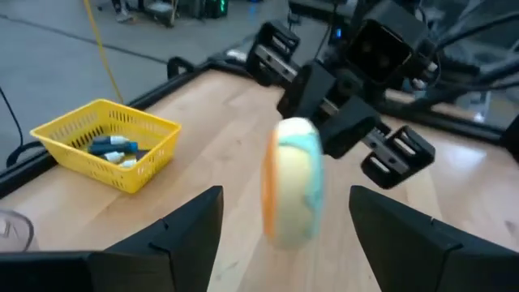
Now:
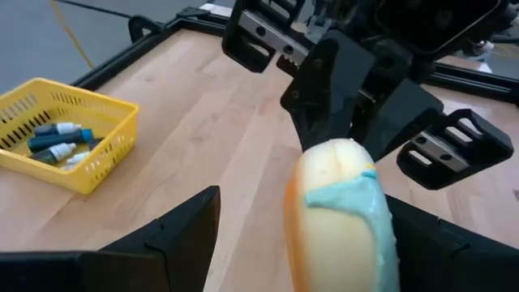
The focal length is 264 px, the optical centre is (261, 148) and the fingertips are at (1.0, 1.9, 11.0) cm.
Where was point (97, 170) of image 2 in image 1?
[143, 175]
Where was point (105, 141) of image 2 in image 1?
[151, 152]
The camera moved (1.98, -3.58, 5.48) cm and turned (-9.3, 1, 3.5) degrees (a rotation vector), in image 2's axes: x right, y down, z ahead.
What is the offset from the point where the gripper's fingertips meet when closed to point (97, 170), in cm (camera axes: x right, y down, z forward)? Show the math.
Same point in image 1: (143, 175)
Lens distortion: small
With the camera's turn undone = (143, 175) rotated by (9.3, -1, -3.5) degrees = (139, 139)
Disparity in x = 139 − 97 = 42 px
Pixels from centre = 139 − 261 = -122 px
Depth = (focal length × move right − pixels from centre × move ahead) ÷ disparity = (264 × 1.98 − (-122) × 5.48) ÷ 42 = (522.72 − (-668.56)) ÷ 42 = 1191.28 ÷ 42 = 28.4 cm
Right of the camera ≈ -17.9 cm
Down from the camera ≈ 2.4 cm
Offset = (right, down, depth) − fingertips = (-17.9, 2.4, 28.4) − (1.0, 1.9, 11.0) = (-18.9, 0.5, 17.4) cm
Between the fingers? no
